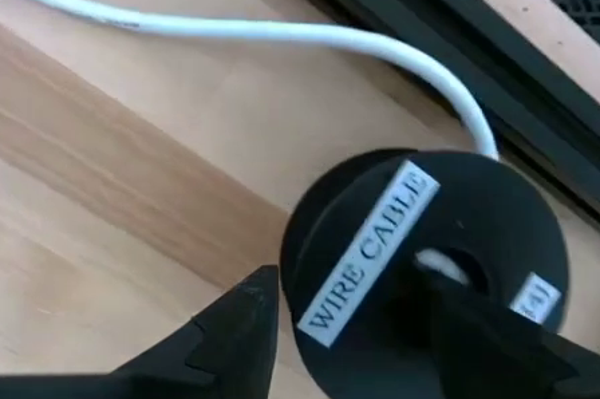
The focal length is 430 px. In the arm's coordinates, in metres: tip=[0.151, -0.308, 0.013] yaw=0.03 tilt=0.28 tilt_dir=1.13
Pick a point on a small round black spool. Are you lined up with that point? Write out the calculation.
Small round black spool: pixel (426, 284)
Where the gripper would land: (354, 286)
Error right in the picture ≈ 0.014 m
Error up in the picture ≈ 0.003 m
Picture right, in the arm's axes = (cos(yaw), sin(yaw)) = (cos(0.03), sin(0.03)) = (1.000, 0.030)
Picture up, in the arm's axes = (-sin(yaw), cos(yaw)) = (-0.030, 1.000)
Move = error right * picture right + error up * picture up = 0.014 * (1.000, 0.030) + 0.003 * (-0.030, 1.000) = (0.014, 0.003) m
New position = tip + move = (0.151, -0.308) + (0.014, 0.003) = (0.165, -0.305) m
Length of the move = sqrt(0.014^2 + 0.003^2) = 0.014 m
Lined up (within 0.02 m)? 0.014 < 0.02, so yes
